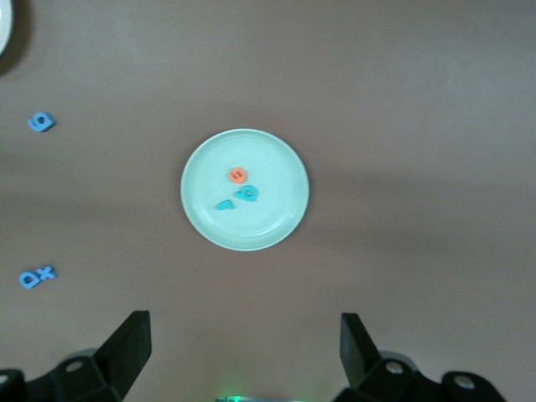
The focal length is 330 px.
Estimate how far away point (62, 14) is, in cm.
45.7
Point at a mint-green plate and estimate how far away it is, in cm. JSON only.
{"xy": [257, 224], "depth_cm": 54.5}
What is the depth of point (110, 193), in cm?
53.4
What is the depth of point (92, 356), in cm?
11.3
